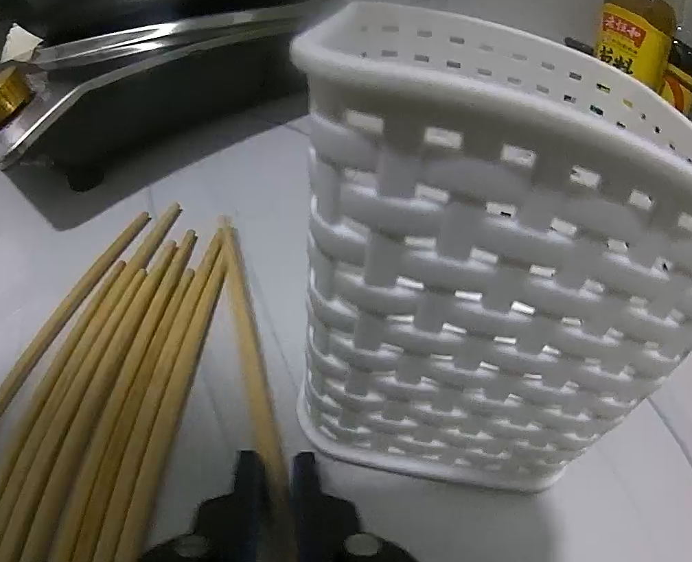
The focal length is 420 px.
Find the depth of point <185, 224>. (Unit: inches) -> 8.4 inches
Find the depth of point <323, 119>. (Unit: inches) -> 2.3 inches
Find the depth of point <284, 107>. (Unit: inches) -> 13.3 inches
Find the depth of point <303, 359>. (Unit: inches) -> 6.1 inches
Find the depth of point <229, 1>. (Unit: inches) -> 9.9 inches
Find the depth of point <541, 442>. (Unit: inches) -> 4.0 inches
